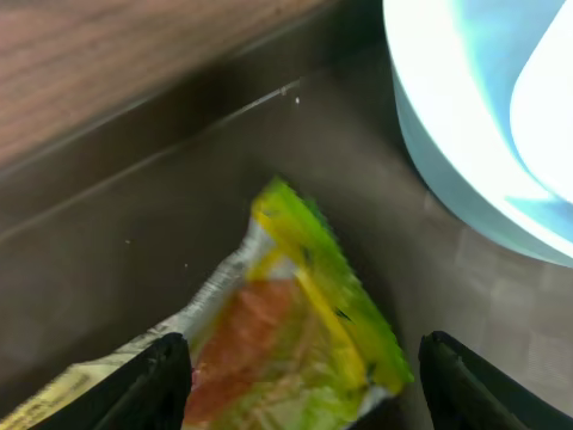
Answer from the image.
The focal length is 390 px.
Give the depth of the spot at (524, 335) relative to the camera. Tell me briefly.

10.6 centimeters from the camera.

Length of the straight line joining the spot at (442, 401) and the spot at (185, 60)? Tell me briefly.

Roughly 13.3 centimeters in a straight line.

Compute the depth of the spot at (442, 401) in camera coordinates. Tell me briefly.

8.2 centimeters, roughly.

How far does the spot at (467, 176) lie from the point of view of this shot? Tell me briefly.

6.8 centimeters.

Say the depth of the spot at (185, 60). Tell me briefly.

14.1 centimeters, roughly.

